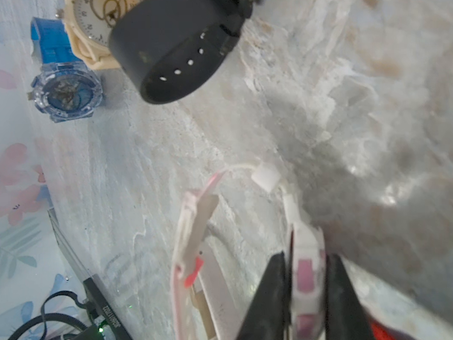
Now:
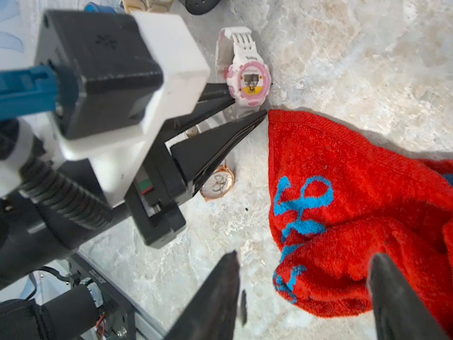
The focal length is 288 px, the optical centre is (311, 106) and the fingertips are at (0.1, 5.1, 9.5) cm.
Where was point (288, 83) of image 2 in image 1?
[375, 273]
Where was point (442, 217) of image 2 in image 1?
out of view
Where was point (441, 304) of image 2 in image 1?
out of view
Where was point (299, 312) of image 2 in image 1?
out of view
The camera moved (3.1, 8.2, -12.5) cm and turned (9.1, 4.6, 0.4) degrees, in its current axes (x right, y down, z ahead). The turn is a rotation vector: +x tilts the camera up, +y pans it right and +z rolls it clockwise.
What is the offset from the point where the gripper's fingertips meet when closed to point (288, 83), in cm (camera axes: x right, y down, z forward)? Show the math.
In image 1: (375, 273)
Lens distortion: small
Without the rotation = (375, 273) rotated by (-9.1, -4.6, -0.4) degrees = (358, 337)
Shift in y = 337 − 83 = 254 px
Pixels from centre = 337 − 106 = 231 px
Depth = (focal length × move down − pixels from centre × move ahead) / shift = (288 × 8.2 − 231 × (-12.5)) / 254 = (2361.6 − (-2887.5)) / 254 = 5249.1 / 254 = 20.7 cm
Right of the camera = (x − centre x) × depth / focal length = (288 − 311) × 20.7 / 288 = -1.7 cm
Down from the camera = (y − centre y) × depth / focal length = (83 − 106) × 20.7 / 288 = -1.7 cm
From the fingertips = (right, down, depth) − fingertips = (-1.7, -1.7, 20.7) − (0.1, 5.1, 9.5) = (-1.8, -6.8, 11.2) cm
Between the fingers? no
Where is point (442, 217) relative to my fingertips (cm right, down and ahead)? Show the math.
In image 1: out of view, so can't triangulate
Estimated depth ≈ 15.8 cm
Right of the camera ≈ 7.2 cm
Down from the camera ≈ 5.7 cm
From the fingertips = (right, down, depth) − fingertips = (7.2, 5.7, 15.8) − (0.1, 5.1, 9.5) = (7.1, 0.6, 6.3) cm
Between the fingers? no
